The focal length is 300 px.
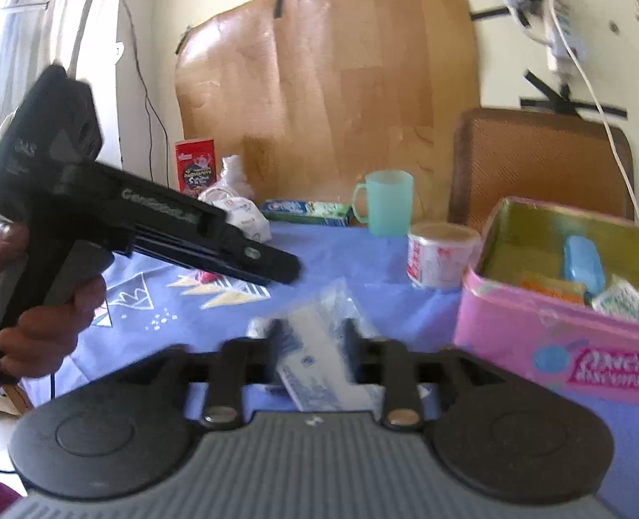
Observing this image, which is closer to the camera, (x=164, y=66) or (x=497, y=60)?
(x=497, y=60)

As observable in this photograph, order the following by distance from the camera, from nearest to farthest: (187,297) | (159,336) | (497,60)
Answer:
1. (159,336)
2. (187,297)
3. (497,60)

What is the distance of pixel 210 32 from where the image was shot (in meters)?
0.582

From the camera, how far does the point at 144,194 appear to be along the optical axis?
0.103m

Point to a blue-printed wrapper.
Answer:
[321, 352]

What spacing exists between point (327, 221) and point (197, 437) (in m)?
0.512

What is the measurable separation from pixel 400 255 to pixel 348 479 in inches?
14.46

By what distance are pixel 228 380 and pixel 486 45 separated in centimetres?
57.2

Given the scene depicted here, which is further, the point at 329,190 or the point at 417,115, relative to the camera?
the point at 329,190

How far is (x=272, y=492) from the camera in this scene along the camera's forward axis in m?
0.038

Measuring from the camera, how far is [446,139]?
0.467 metres

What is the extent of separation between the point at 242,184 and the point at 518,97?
544 millimetres

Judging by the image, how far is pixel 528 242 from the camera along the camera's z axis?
0.373 m

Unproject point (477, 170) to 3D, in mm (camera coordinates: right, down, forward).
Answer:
(255, -141, 434)

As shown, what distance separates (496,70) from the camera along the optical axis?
37.7cm

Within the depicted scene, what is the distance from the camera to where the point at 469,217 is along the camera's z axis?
1.522 feet

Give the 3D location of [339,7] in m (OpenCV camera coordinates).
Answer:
(0.042, -0.479, 0.441)

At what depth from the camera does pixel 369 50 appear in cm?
45.7
